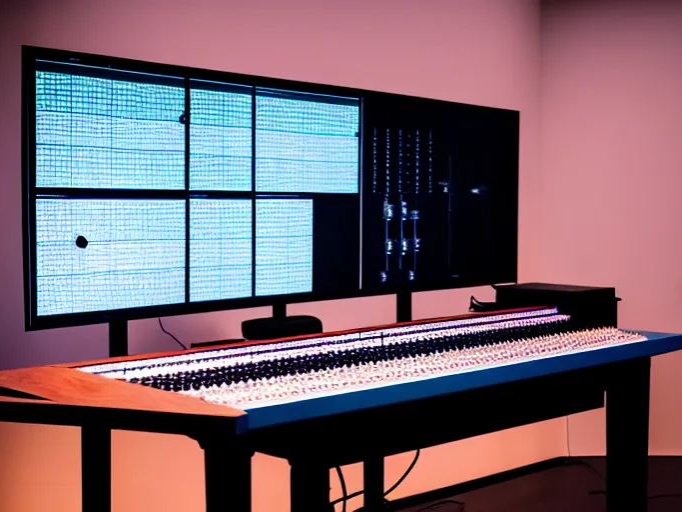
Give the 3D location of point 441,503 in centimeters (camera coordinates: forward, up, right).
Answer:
(324, -99, 40)

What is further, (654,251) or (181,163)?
(654,251)

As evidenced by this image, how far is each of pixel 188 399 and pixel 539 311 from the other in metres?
1.28

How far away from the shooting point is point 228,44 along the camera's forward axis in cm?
260

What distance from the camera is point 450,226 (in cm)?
235

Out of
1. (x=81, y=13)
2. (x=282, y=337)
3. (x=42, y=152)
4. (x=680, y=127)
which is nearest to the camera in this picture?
(x=42, y=152)

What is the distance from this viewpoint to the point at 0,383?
4.49 ft

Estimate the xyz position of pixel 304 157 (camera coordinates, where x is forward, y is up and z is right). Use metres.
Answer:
(2.04, 0.25, -0.09)

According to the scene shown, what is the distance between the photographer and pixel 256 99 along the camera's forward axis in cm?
191

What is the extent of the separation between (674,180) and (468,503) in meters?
1.79

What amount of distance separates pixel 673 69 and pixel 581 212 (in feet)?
2.57

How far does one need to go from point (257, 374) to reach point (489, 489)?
90.8 inches

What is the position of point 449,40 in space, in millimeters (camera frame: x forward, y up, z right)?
(3337, 889, 449)

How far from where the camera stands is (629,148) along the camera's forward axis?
382cm

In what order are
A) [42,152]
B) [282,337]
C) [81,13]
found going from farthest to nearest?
1. [81,13]
2. [282,337]
3. [42,152]

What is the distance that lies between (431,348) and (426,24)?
1877 millimetres

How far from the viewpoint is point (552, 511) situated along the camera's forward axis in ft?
10.3

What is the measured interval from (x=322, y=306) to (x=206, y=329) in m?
0.50

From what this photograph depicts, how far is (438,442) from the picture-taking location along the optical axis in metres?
1.70

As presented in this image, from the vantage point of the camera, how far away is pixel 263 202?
195cm

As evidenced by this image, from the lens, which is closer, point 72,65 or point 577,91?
point 72,65

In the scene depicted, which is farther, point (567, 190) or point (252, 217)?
point (567, 190)

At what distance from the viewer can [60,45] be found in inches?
87.0
